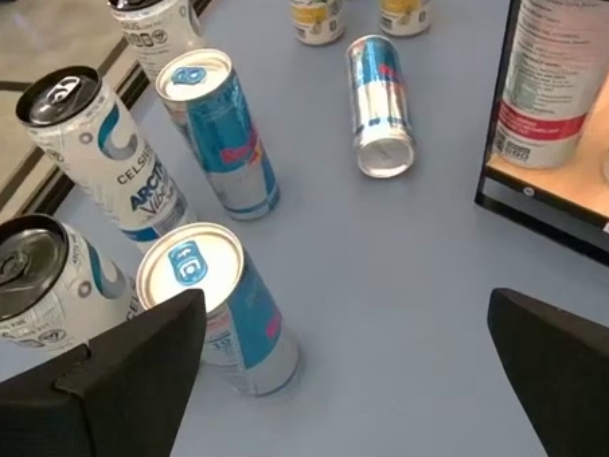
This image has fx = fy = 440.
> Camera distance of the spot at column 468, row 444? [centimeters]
25.3 centimeters
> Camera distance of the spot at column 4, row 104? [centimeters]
211.6 centimeters
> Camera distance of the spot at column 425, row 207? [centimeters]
35.2 centimeters
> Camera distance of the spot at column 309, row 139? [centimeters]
41.5 centimeters
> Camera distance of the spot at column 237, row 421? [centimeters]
28.5 centimeters
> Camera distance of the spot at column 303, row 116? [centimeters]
43.2 centimeters
